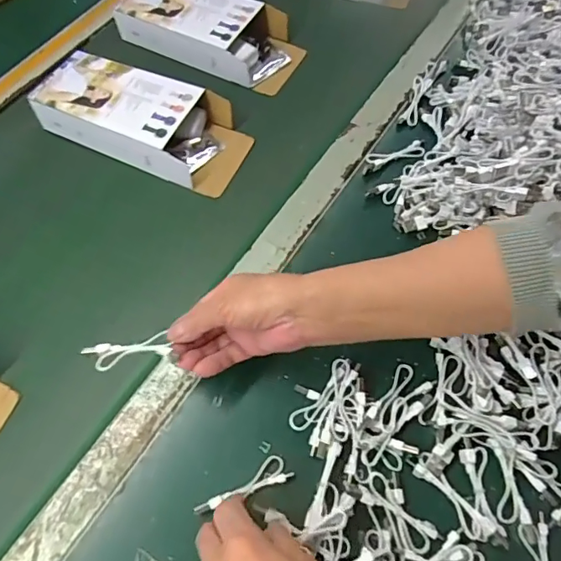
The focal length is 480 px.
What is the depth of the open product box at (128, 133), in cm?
57.5
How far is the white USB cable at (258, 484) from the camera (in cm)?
38.0
